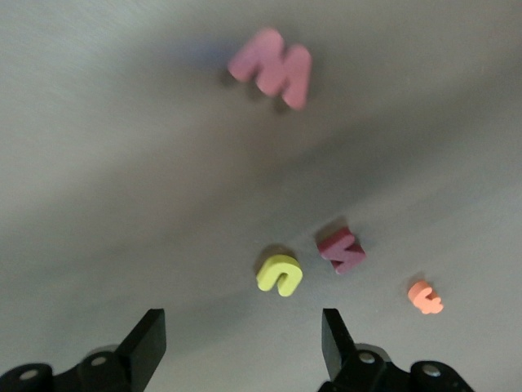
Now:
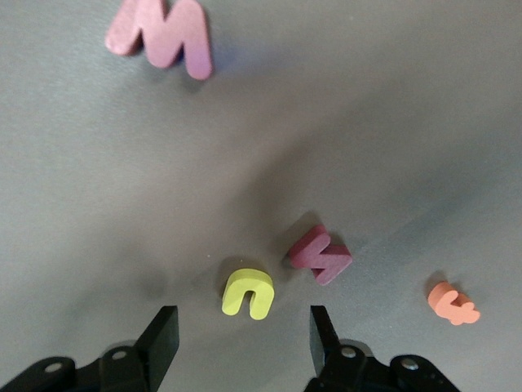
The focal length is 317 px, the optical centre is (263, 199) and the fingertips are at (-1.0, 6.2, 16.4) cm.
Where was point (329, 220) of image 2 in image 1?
[353, 224]
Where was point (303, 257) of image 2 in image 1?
[331, 251]
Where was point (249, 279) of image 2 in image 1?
[285, 264]
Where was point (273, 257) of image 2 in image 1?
[305, 248]
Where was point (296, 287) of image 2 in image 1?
[318, 274]
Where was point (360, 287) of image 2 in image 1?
[364, 279]
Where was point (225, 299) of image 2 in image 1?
[262, 277]
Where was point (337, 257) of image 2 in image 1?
[355, 254]
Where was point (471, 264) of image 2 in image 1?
[443, 268]
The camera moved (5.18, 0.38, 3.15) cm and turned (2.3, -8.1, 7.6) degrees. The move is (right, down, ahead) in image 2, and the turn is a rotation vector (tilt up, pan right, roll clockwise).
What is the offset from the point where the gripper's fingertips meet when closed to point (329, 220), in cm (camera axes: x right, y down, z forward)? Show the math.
In image 1: (353, 224)
Lens distortion: small
Corrected for the turn = (353, 224) rotated by (-2.3, 8.1, -7.6) degrees = (408, 223)
Shift in x = 408 - 329 = 79 px
Pixels from centre = 408 - 263 = 145 px
Depth = (focal length * move right - pixels from centre * move ahead) / shift = (317 * 5.18 - 145 * 3.15) / 79 = (1642.06 - 456.75) / 79 = 1185.31 / 79 = 15.0 cm
Right of the camera = (x - centre x) * depth / focal length = (329 - 263) * 15.0 / 317 = 3.1 cm
Down from the camera = (y - centre y) * depth / focal length = (220 - 199) * 15.0 / 317 = 1.0 cm
Offset = (right, down, depth) - fingertips = (3.1, 1.0, 15.0) - (-1.0, 6.2, 16.4) = (4.1, -5.2, -1.4) cm
Would the fingertips close on that exact spot? no
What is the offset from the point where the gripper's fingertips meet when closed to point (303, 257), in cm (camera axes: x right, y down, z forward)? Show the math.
In image 1: (331, 251)
Lens distortion: small
Corrected for the turn = (331, 251) rotated by (-2.3, 8.1, -7.6) degrees = (388, 254)
Shift in x = 388 - 303 = 85 px
Pixels from centre = 388 - 263 = 125 px
Depth = (focal length * move right - pixels from centre * move ahead) / shift = (317 * 5.18 - 125 * 3.15) / 85 = (1642.06 - 393.75) / 85 = 1248.31 / 85 = 14.7 cm
Right of the camera = (x - centre x) * depth / focal length = (303 - 263) * 14.7 / 317 = 1.9 cm
Down from the camera = (y - centre y) * depth / focal length = (257 - 199) * 14.7 / 317 = 2.7 cm
Offset = (right, down, depth) - fingertips = (1.9, 2.7, 14.7) - (-1.0, 6.2, 16.4) = (2.9, -3.5, -1.7) cm
Would the fingertips close on that exact spot? no
